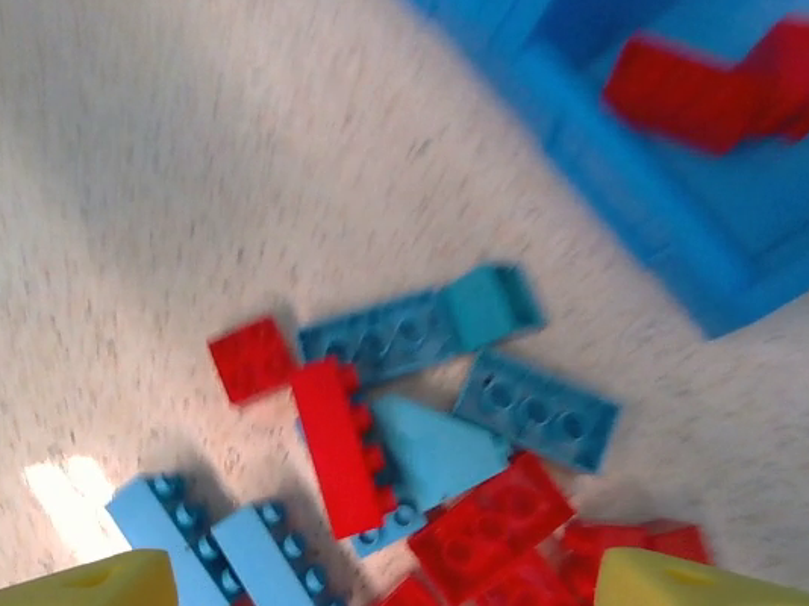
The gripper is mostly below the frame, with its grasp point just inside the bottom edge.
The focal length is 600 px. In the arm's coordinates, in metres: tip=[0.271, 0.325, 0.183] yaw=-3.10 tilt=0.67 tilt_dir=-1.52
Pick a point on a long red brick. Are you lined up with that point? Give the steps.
Long red brick: at (340, 447)
Going straight down, the gripper lands at: (386, 526)
Gap right in the image ≈ -0.016 m
Gap up in the image ≈ 0.028 m
Image right, in the arm's axes = (cos(yaw), sin(yaw)) = (cos(-3.10), sin(-3.10)) = (-0.999, -0.042)
Image up, in the arm's axes = (-sin(yaw), cos(yaw)) = (0.042, -0.999)
Move = gap right × image right + gap up × image up = -0.016 × (-0.999, -0.042) + 0.028 × (0.042, -0.999) = (0.017, -0.027) m
Goal = tip + move = (0.271, 0.325) + (0.017, -0.027) = (0.288, 0.298) m
Length of the move = √(0.017² + (-0.027)²) = 0.032 m
Lined up (within 0.02 m)? 0.032 ≥ 0.02, so no
